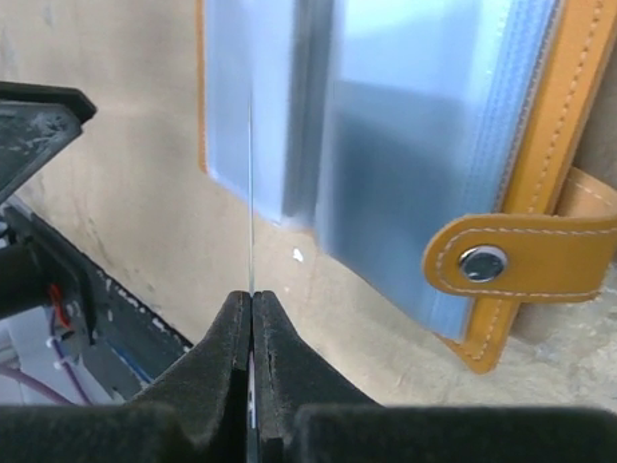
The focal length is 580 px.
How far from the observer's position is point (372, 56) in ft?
0.529

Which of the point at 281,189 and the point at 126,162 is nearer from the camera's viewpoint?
the point at 281,189

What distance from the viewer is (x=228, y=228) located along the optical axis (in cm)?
27.1

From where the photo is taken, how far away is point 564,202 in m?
0.134

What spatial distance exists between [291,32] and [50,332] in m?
0.507

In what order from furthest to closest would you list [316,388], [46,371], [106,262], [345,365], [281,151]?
[46,371]
[106,262]
[345,365]
[281,151]
[316,388]

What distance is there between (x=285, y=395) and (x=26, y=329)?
706mm

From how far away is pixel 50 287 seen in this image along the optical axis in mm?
497

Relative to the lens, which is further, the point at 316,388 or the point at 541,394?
the point at 541,394

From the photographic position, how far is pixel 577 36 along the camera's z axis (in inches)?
4.71

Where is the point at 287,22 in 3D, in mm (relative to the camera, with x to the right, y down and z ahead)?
(-7, -65, 181)

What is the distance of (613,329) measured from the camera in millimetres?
148

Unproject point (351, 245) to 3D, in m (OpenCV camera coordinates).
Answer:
(0.013, 0.005, 0.188)

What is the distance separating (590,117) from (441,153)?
3.4 centimetres

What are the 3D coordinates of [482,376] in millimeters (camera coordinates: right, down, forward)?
(53, 45, 184)

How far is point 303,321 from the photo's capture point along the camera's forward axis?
9.75 inches

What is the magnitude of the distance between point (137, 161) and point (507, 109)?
0.239m

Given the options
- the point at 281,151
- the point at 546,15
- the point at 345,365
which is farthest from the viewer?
the point at 345,365

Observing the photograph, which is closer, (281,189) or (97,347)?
(281,189)

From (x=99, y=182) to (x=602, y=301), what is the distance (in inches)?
12.49

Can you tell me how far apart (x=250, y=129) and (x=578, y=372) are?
0.422 ft

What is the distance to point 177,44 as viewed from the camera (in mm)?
257

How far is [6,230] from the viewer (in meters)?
0.564
